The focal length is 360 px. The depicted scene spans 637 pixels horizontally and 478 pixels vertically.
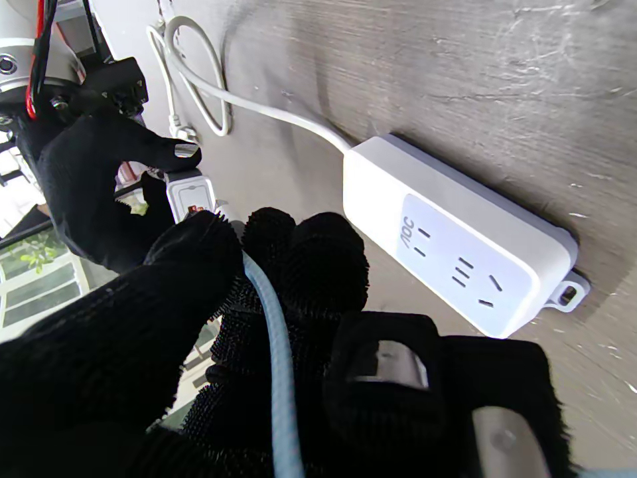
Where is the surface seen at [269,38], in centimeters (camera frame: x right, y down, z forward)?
(-3.4, -13.6, 25.2)

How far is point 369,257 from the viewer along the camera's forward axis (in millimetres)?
280

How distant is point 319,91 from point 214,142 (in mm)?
283

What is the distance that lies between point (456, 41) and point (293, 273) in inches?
4.53

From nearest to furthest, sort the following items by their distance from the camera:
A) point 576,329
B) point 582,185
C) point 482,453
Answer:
point 482,453 < point 582,185 < point 576,329

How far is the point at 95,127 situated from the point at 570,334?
27.0cm

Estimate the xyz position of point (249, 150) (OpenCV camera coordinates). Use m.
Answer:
(-0.073, -0.093, 0.385)

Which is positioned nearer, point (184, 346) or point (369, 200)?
point (184, 346)

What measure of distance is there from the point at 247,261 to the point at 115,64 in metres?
0.25

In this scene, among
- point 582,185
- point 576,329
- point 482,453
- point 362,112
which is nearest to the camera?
point 482,453

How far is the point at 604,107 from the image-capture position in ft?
0.38

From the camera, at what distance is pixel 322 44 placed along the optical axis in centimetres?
20.9

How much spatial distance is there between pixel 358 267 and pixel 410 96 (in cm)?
11.3

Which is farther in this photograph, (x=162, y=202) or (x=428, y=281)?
(x=162, y=202)

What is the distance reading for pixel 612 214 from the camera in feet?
0.41

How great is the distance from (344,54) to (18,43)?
0.682 feet

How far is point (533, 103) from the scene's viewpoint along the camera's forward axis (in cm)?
13.2

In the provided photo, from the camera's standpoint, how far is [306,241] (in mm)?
97

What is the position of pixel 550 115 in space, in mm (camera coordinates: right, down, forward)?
(79, -42, 129)

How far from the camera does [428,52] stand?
0.513 feet

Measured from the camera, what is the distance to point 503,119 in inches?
5.65

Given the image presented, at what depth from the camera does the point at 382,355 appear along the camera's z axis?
66mm
